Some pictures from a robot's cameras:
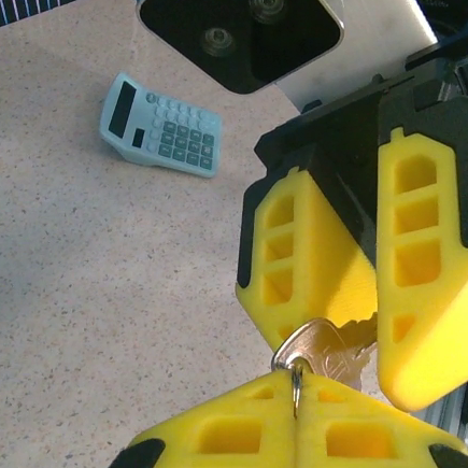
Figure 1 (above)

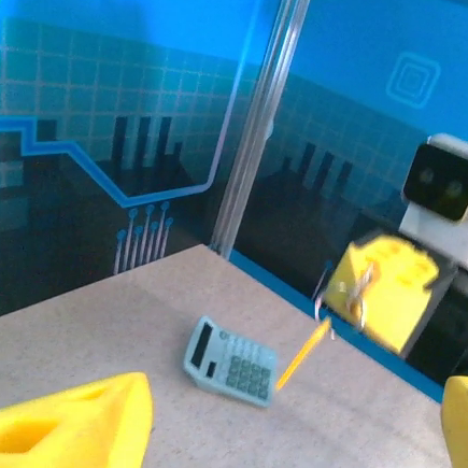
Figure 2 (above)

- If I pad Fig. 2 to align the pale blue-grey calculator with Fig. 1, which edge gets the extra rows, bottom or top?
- Bottom.
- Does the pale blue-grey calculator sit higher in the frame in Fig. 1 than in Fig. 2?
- Yes.
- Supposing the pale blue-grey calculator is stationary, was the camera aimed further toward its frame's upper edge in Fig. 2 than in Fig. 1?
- Yes.
